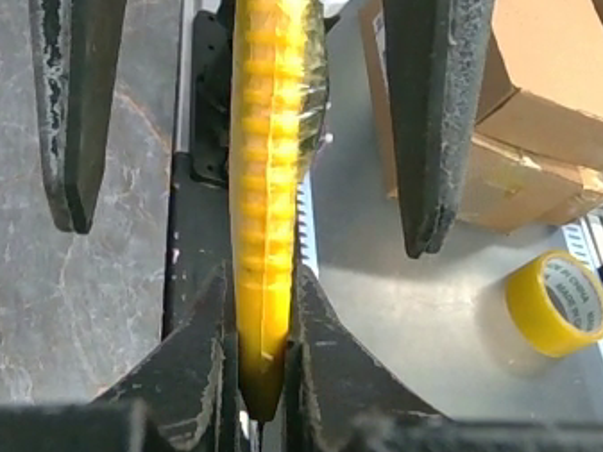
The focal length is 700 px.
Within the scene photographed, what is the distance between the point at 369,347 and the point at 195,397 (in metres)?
0.515

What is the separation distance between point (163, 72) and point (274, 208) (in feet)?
1.813

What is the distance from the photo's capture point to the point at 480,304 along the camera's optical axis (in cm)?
68.0

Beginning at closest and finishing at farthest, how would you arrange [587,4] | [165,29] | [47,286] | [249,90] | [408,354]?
1. [249,90]
2. [47,286]
3. [408,354]
4. [165,29]
5. [587,4]

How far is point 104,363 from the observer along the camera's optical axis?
0.464 m

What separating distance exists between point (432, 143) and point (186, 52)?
22.71 inches

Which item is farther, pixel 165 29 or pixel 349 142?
pixel 349 142

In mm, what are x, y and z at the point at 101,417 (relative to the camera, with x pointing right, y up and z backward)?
(-10, -9, -35)

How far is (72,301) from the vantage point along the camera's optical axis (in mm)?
473

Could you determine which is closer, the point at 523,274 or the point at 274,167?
the point at 274,167

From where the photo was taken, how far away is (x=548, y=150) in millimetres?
654

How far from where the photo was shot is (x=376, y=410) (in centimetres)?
7.7

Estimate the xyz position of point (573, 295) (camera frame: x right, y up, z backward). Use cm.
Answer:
(26.2, -6.7, -69.2)

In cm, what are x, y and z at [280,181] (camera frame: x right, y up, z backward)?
(-0.3, 0.6, -9.6)

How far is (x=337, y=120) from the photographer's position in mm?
703

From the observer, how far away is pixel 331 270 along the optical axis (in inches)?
23.79

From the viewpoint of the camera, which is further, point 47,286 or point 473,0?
point 47,286

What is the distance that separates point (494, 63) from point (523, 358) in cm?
27.8

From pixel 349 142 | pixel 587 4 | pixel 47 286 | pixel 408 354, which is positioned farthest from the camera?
pixel 587 4

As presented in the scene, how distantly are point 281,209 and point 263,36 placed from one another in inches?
0.94

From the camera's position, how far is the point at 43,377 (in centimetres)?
43.9

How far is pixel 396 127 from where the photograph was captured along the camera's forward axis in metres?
0.120

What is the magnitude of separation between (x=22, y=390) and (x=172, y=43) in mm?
350
